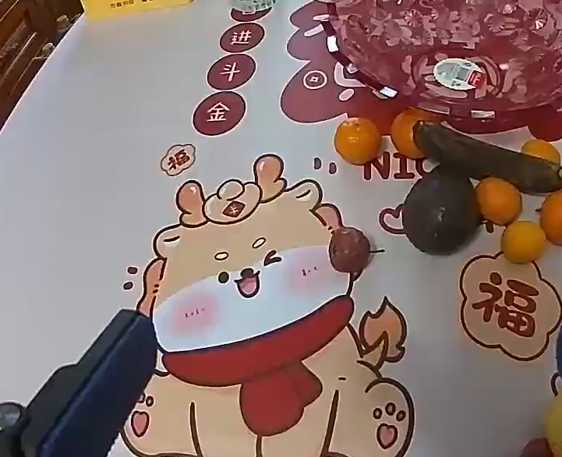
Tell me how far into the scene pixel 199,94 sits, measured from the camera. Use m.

0.501 m, roughly.

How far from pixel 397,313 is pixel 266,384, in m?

approx 0.105 m

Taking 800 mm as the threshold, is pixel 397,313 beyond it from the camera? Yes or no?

no

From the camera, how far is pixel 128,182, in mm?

About 446 mm.

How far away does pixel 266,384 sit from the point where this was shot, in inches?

12.7 in, roughly.

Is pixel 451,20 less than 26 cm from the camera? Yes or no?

no

